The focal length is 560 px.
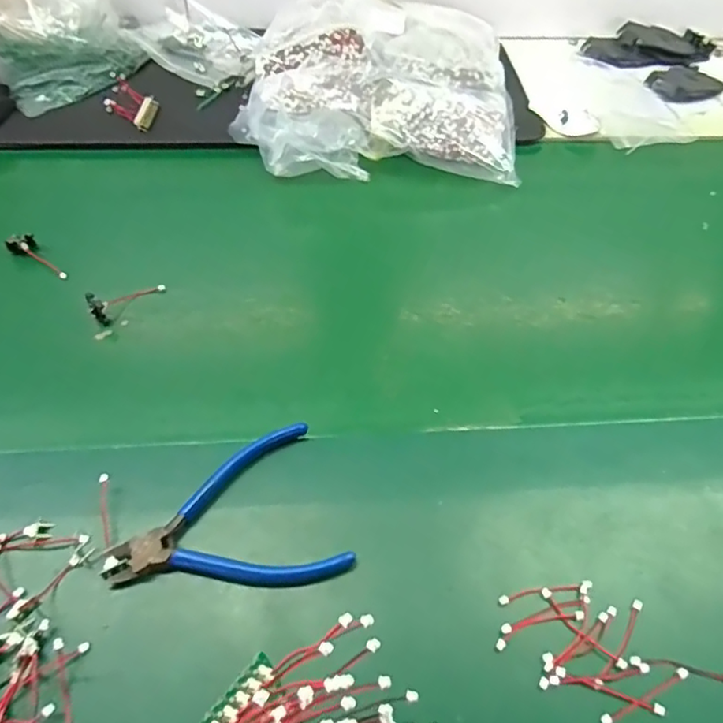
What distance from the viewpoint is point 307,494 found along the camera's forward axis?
0.381 meters

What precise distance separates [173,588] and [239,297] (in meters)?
0.382

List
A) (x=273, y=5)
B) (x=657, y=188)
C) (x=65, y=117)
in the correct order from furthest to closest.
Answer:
(x=273, y=5), (x=65, y=117), (x=657, y=188)

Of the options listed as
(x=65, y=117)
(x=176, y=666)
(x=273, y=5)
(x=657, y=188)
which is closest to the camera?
(x=176, y=666)

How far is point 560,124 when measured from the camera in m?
0.671

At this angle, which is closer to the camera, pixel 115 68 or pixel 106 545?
pixel 106 545

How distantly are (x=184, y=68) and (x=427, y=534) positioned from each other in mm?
706

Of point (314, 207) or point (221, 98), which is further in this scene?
point (221, 98)

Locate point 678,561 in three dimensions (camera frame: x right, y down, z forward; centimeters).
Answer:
(20.2, 12.8, 35.2)

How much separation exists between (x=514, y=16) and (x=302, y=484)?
82.0 centimetres

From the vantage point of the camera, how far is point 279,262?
2.168 feet

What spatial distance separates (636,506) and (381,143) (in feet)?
1.424

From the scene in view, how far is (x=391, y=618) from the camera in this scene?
1.094 feet

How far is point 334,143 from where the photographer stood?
0.608 metres

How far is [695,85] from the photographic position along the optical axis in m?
0.746

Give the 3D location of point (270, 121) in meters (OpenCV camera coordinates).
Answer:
(-0.092, -0.244, 0.579)

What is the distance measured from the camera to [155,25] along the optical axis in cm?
81.5

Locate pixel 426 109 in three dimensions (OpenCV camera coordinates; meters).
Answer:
(0.071, -0.273, 0.605)

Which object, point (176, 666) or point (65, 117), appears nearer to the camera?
point (176, 666)

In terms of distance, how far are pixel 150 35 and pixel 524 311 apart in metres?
0.644

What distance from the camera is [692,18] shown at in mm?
847

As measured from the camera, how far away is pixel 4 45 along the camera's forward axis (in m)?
0.673

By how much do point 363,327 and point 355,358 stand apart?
4.0cm
